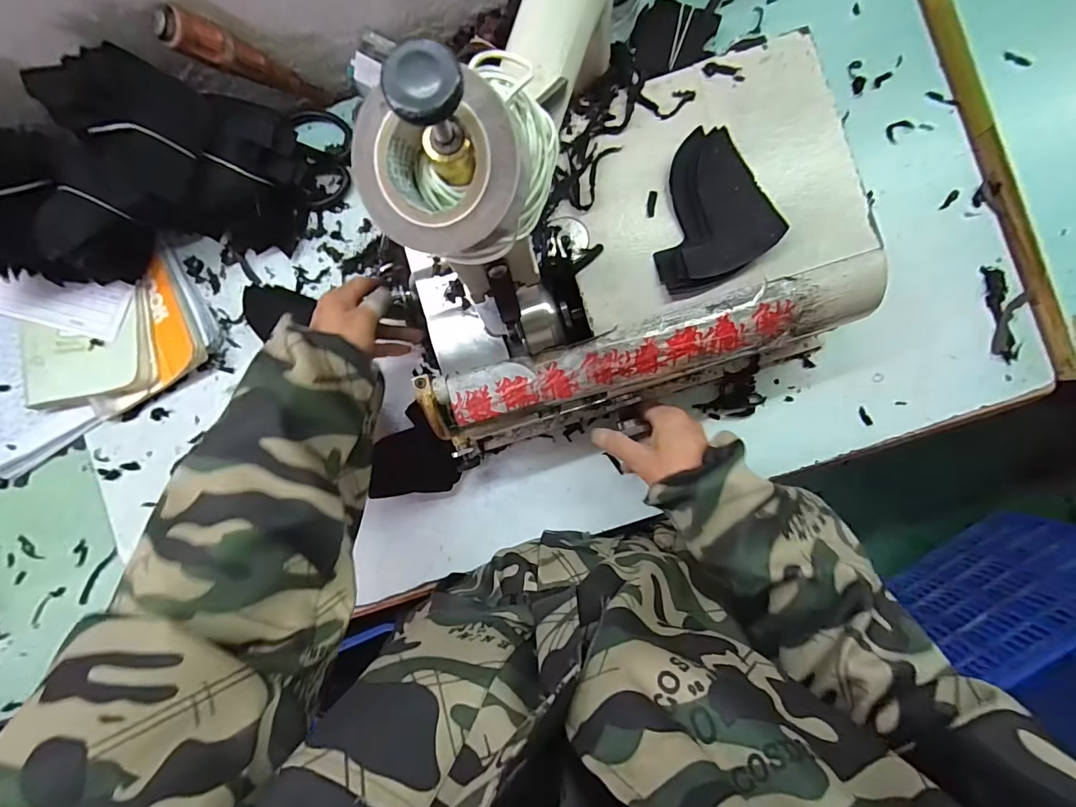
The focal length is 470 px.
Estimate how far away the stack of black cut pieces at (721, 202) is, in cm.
34.6
